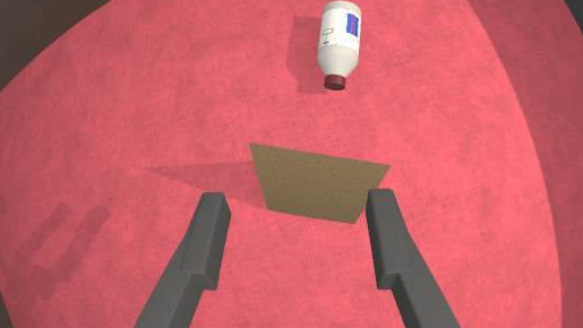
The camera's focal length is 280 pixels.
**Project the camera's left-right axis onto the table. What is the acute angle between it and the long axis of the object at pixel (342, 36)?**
83 deg.

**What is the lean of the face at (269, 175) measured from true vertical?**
25 deg.

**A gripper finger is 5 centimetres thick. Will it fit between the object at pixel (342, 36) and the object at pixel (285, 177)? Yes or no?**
Yes.

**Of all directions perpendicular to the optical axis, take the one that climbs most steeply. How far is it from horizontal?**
7 deg.

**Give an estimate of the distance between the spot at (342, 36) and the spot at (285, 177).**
21 centimetres.

